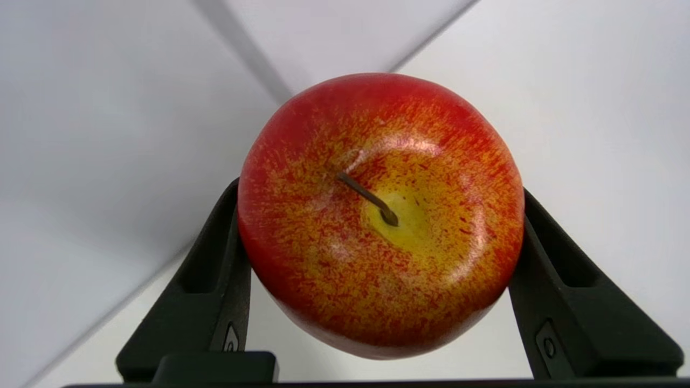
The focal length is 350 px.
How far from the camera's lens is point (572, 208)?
0.242 m

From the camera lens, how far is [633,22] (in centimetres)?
26.4

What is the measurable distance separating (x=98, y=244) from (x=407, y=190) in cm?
31.6

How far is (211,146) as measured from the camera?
0.961ft

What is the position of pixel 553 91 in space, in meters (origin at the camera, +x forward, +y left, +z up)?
(0.266, -0.156, 0.083)

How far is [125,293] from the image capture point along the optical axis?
302 mm

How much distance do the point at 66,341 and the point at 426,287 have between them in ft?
1.195

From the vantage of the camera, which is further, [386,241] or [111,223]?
[111,223]

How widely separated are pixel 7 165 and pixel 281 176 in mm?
341

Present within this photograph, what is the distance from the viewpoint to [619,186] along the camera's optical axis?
239 mm

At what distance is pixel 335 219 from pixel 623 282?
23.9cm

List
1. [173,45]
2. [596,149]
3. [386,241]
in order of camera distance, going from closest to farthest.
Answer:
[386,241] → [596,149] → [173,45]

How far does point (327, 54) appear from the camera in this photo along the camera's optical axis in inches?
11.43

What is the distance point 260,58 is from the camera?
0.288 meters

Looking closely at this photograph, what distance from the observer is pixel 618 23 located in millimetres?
267

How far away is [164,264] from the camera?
0.988 ft

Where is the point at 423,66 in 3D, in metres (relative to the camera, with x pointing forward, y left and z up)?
(0.295, -0.063, 0.113)

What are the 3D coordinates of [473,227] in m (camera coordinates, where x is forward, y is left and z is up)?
(0.078, -0.028, -0.006)

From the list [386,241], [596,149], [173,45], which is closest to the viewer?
[386,241]

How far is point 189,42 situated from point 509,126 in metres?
0.266

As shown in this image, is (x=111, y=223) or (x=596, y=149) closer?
(x=596, y=149)

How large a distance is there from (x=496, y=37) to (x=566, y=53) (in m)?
0.055
